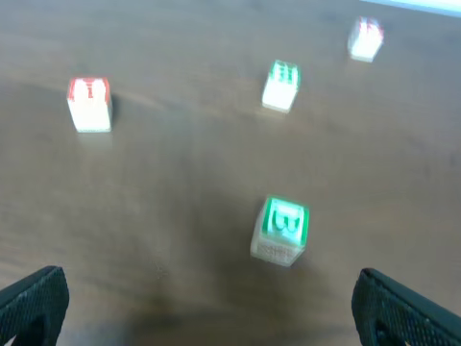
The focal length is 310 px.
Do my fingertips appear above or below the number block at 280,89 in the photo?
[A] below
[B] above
[A] below
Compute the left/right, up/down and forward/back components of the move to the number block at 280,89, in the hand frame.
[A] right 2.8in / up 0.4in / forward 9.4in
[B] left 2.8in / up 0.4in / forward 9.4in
[A] right 2.8in / up 0.4in / forward 9.4in
